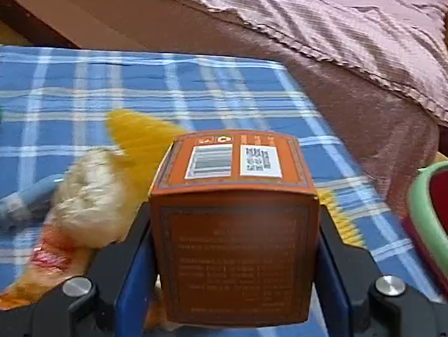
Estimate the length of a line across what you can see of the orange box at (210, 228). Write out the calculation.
Physical span ≈ 4.3 cm
Edge pixels: (150, 228), (319, 228)
Apparent span = 319 - 150 = 169 px
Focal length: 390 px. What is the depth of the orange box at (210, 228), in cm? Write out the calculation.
Depth = focal length · physical span / apparent span = 390 · 4.3 / 169 = 9.9 cm
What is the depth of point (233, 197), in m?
0.09
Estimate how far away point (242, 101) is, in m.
0.44
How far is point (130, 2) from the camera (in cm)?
100.6
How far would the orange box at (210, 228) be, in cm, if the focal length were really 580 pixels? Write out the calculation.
Depth = focal length · physical span / apparent span = 580 · 4.3 / 169 = 14.8 cm
